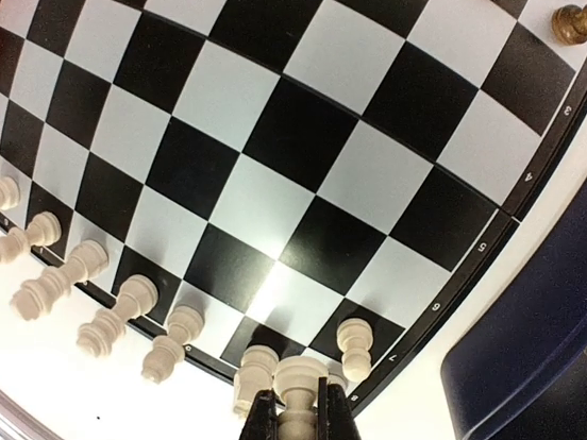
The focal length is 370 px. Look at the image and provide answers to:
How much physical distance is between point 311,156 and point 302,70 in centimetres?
3.1

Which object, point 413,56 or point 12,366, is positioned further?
point 12,366

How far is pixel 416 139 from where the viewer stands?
0.402ft

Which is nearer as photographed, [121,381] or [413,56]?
[413,56]

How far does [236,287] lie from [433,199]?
8.8 centimetres

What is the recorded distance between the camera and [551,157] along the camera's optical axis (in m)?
0.12

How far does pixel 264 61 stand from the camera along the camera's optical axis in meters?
0.12

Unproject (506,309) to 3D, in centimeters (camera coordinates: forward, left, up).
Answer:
(14.4, -9.7, -4.1)

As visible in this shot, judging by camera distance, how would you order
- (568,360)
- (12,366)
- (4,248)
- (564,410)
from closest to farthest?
1. (568,360)
2. (4,248)
3. (564,410)
4. (12,366)

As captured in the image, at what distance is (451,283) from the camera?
13.9cm

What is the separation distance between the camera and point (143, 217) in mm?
148

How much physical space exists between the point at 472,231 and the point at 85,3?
18.6 centimetres

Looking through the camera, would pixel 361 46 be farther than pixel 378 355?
No

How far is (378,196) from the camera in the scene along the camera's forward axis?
0.431 ft

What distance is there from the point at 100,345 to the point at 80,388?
0.525 feet

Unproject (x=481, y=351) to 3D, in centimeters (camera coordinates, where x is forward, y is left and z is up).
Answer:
(14.4, -8.5, -6.0)

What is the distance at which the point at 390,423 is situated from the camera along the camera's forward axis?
0.19 meters

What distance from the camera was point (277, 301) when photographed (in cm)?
15.2

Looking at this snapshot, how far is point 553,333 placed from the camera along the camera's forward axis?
109mm

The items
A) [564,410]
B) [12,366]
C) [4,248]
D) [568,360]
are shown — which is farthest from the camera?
[12,366]

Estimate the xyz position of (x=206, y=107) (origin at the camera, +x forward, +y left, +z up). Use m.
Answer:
(0.129, 0.032, 0.042)

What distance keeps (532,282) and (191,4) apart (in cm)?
18.0
